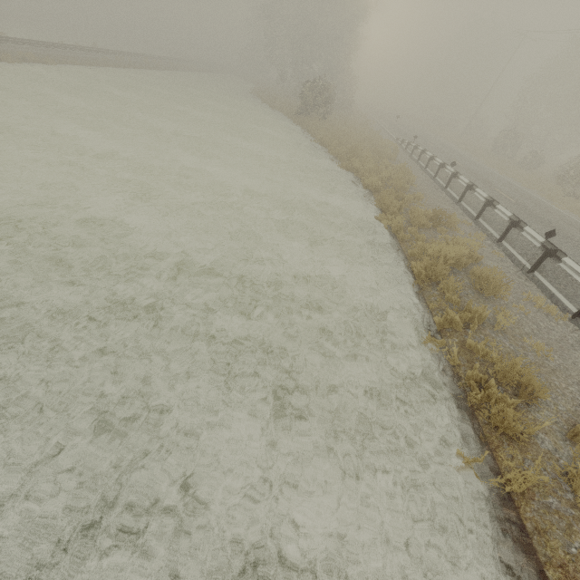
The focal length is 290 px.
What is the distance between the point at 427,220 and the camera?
33.1 ft

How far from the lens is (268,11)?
3500cm

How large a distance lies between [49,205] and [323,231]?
764 cm

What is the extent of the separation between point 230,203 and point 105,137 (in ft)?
25.0

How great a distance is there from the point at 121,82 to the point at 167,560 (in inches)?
1247

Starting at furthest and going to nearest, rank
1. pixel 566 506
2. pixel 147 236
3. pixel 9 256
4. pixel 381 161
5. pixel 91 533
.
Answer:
pixel 381 161, pixel 147 236, pixel 9 256, pixel 566 506, pixel 91 533

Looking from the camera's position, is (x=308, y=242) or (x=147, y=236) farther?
(x=308, y=242)

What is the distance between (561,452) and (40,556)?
636 cm

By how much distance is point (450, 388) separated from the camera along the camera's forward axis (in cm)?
503

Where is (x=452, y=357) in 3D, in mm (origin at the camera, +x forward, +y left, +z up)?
(5270, -2956, -1227)

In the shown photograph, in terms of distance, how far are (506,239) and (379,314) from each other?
24.2ft

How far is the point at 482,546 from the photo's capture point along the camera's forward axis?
3383 mm

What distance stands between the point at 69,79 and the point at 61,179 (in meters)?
18.9

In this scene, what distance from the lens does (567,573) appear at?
10.1ft

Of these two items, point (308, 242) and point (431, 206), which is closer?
point (308, 242)

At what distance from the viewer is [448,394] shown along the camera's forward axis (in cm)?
495

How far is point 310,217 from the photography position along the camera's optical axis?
33.2 feet

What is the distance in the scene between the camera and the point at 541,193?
790 inches

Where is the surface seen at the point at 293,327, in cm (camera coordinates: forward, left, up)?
(578, -6, -75)

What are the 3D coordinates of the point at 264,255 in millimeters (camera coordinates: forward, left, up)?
(7723, 688, 929)

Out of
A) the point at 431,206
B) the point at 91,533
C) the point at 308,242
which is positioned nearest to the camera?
the point at 91,533

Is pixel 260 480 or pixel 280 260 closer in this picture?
pixel 260 480

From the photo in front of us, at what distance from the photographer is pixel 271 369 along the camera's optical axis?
4.89 metres
